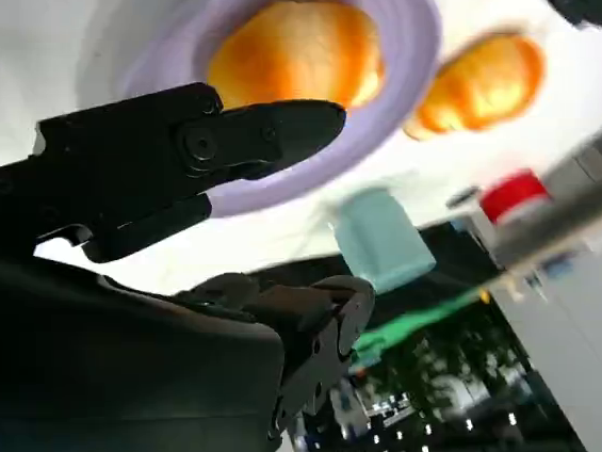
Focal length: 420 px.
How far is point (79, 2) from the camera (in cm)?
15.9
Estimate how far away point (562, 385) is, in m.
2.173
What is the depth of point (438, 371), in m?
3.846
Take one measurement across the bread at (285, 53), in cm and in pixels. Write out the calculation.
True size ≈ 8.1 cm
Opposite edges: (215, 53), (381, 54)
Apparent size = √((381 - 215)² + (54 - 53)²) = 166 px
